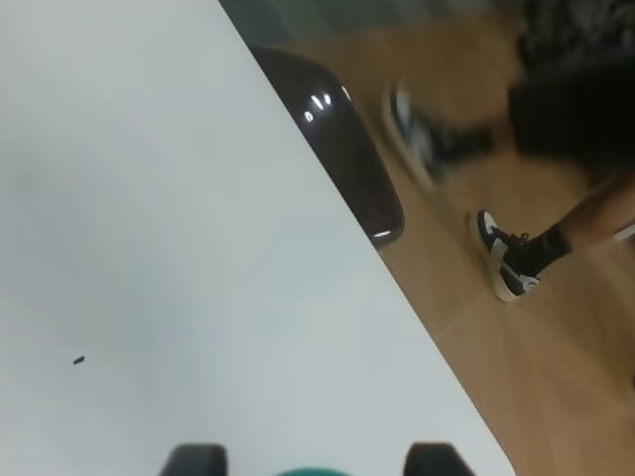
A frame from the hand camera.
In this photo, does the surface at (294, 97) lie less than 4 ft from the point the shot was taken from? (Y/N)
N
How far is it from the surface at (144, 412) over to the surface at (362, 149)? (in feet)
4.7
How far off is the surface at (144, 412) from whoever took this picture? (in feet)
1.7
